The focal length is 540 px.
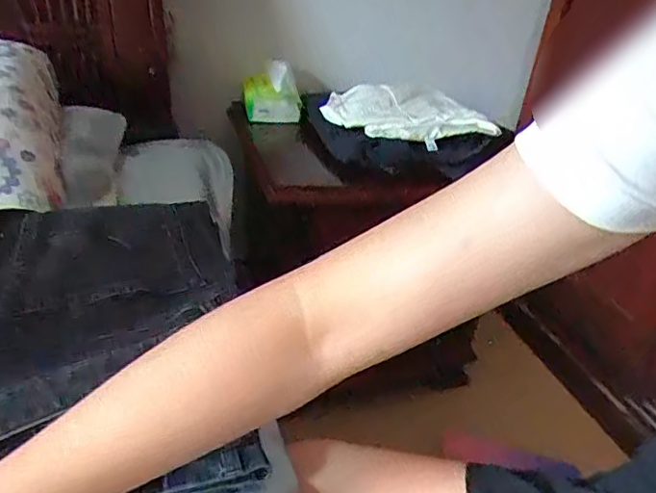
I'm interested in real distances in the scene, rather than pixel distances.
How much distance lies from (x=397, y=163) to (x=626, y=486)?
607mm

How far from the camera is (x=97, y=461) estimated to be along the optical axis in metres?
0.260

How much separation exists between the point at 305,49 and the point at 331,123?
14.7 centimetres

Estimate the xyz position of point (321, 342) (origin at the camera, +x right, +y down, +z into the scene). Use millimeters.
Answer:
(-3, 50, 281)

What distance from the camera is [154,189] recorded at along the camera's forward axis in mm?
823

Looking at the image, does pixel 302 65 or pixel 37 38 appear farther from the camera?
pixel 302 65

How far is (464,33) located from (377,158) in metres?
0.806

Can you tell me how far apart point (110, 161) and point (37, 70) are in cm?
14.0

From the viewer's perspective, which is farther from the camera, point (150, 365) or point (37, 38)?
point (37, 38)

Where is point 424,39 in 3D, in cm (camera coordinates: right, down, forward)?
(24.7, -52.7, 138.5)

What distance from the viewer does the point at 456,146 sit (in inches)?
36.80

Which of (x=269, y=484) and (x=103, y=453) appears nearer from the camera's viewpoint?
(x=103, y=453)

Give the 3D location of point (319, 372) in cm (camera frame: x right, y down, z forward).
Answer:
(-0.4, 6.6, 28.5)

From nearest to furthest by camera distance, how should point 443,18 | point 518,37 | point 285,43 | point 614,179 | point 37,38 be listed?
1. point 614,179
2. point 37,38
3. point 285,43
4. point 443,18
5. point 518,37

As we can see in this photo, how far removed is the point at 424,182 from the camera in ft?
2.969

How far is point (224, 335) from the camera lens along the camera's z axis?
0.899ft

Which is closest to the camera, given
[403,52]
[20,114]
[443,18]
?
[20,114]

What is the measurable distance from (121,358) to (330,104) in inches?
28.90

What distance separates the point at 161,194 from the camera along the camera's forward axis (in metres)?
0.838

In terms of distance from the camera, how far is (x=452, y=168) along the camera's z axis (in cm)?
91.5

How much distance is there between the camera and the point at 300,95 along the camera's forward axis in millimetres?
1064

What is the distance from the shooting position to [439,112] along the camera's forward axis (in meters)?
1.001

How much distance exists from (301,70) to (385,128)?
214mm
